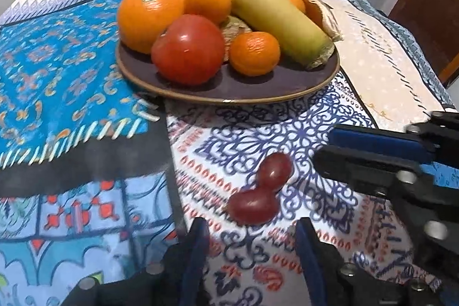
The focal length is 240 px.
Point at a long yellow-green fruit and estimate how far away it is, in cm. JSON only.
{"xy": [257, 3], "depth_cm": 14.5}
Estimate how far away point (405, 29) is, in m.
0.324
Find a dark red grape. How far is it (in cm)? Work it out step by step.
Position in the image: (275, 171)
Edges: (268, 188), (282, 152)
Apparent size = √((282 - 268)² + (188 - 152)²) = 39 px
True size ≈ 2.3 cm
Distance = focal length × true size / apparent size = 240 × 2.3 / 39 = 14.2 cm
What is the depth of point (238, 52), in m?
0.148
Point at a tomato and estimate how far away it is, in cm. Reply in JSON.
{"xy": [189, 52], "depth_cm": 12.3}
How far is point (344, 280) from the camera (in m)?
0.070
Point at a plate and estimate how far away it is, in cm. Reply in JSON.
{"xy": [288, 82], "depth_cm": 17.1}
